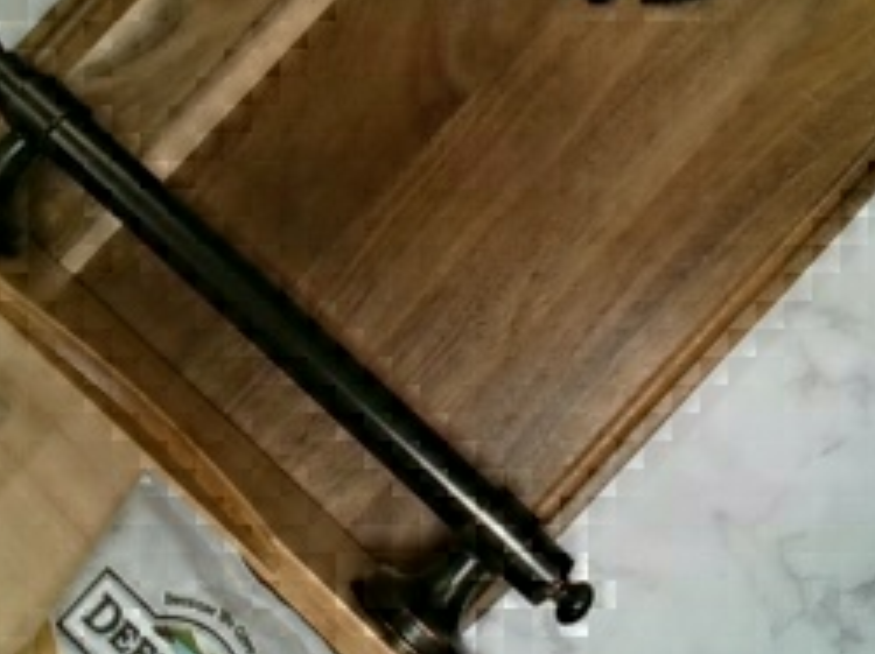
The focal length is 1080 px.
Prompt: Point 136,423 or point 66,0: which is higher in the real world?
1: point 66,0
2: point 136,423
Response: 2

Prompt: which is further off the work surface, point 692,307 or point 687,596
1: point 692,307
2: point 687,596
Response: 1

